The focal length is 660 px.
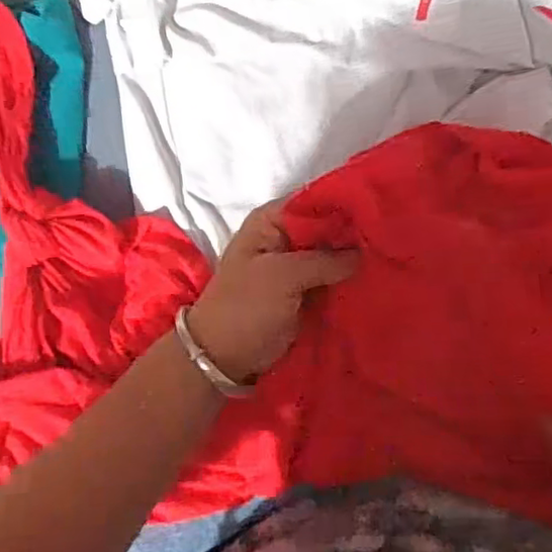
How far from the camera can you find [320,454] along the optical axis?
1.463ft

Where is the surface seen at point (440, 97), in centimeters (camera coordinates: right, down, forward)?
(11.2, -12.4, 45.7)

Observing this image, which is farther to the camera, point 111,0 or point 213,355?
point 111,0

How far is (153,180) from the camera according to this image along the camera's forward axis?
19.36 inches

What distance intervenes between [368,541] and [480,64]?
31.6 cm

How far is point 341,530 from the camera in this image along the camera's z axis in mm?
427

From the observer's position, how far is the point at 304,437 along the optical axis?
17.40 inches

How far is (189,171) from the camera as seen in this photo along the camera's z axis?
1.578ft

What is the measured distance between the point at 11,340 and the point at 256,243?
225 millimetres

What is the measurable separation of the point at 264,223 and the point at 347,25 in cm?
19.0

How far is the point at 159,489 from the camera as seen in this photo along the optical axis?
387mm

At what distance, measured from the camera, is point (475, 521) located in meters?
0.43

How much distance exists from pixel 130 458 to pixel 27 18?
0.33 metres

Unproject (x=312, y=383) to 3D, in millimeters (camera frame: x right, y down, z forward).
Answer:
(23, 69, 435)

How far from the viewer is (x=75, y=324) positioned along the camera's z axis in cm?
47.2

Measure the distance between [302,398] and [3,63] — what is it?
1.084 feet

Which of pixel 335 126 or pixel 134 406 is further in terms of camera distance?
pixel 335 126

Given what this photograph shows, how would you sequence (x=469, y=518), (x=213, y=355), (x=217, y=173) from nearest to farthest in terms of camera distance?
(x=213, y=355), (x=469, y=518), (x=217, y=173)

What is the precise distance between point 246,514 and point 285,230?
0.22 metres

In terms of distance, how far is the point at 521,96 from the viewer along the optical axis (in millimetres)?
431

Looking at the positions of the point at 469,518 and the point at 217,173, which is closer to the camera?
the point at 469,518

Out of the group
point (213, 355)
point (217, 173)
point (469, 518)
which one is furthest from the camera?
point (217, 173)

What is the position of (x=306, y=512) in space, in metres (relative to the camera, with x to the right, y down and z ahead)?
(0.019, 0.155, 0.450)
